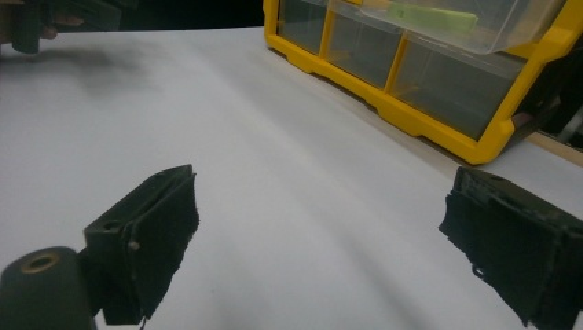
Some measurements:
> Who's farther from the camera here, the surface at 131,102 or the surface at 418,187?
the surface at 131,102
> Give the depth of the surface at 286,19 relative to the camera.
473 mm
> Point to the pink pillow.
pink pillow not visible
